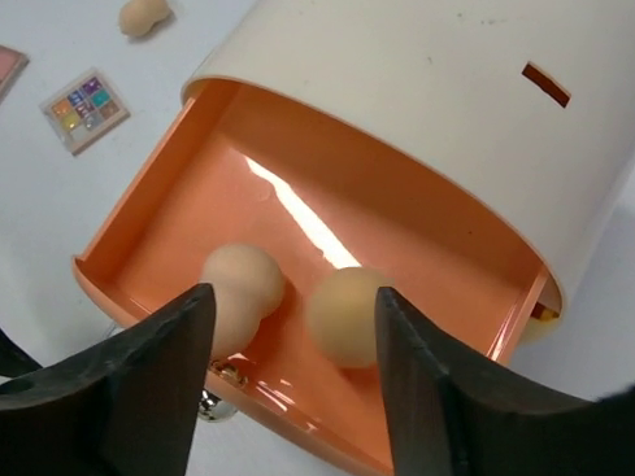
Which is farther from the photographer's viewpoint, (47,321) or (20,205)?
(20,205)

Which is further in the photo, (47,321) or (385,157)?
(47,321)

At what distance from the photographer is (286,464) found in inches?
15.20

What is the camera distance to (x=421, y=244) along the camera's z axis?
24.3 cm

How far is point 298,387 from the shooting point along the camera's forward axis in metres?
0.235

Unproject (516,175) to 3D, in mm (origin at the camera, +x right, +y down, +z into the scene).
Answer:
(72, -23, 184)

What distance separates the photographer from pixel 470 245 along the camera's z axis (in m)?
0.238

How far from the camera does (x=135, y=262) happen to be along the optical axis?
0.261m

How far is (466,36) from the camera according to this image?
0.192 meters

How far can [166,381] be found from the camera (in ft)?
0.349

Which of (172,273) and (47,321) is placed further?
(47,321)

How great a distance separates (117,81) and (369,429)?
451 millimetres

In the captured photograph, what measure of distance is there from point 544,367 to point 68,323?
397 millimetres

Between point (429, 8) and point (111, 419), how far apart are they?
0.183 meters

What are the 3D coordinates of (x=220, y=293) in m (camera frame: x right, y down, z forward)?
(-0.040, 0.023, 0.209)

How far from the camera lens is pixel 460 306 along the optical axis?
233 millimetres

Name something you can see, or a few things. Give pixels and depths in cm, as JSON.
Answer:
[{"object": "drawer", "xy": [139, 243], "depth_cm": 26.2}]

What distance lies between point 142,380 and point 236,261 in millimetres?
131
